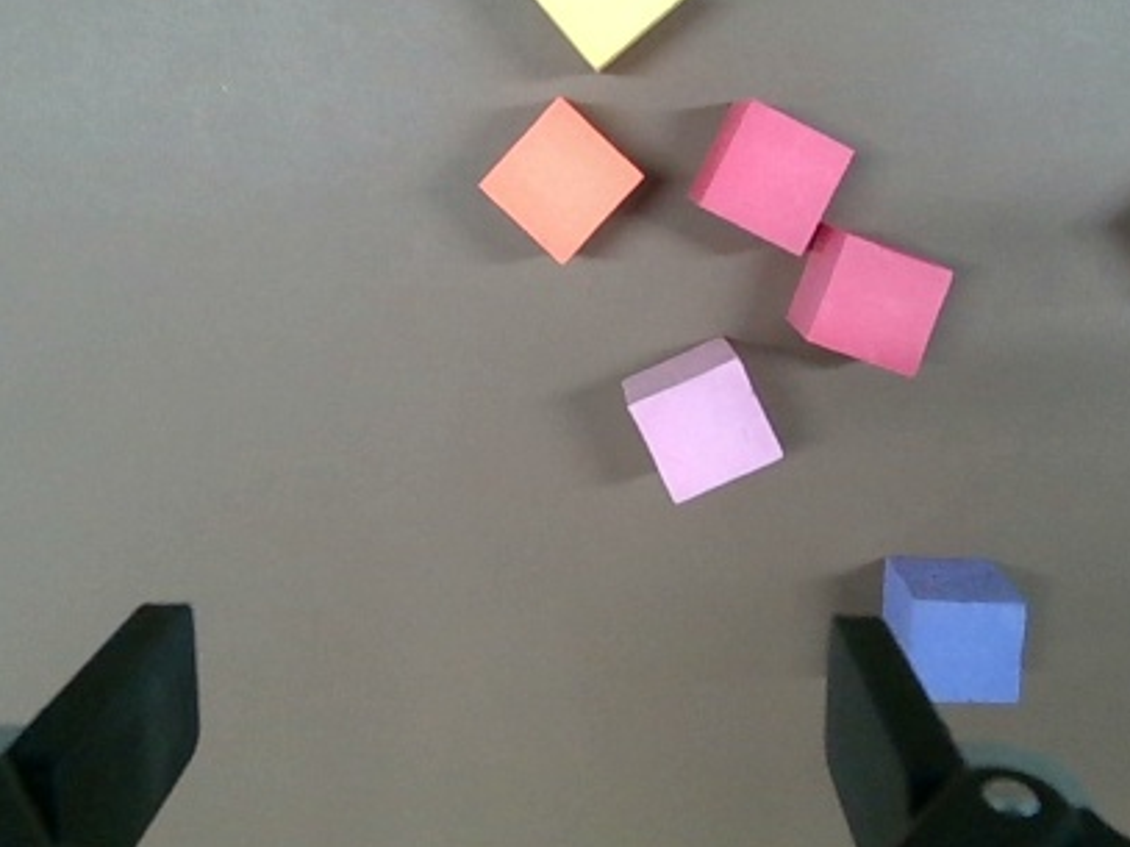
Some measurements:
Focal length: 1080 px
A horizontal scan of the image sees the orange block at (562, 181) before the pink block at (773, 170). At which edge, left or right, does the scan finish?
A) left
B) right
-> B
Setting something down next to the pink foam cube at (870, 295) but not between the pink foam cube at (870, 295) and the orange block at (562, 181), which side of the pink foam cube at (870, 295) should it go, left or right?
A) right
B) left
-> A
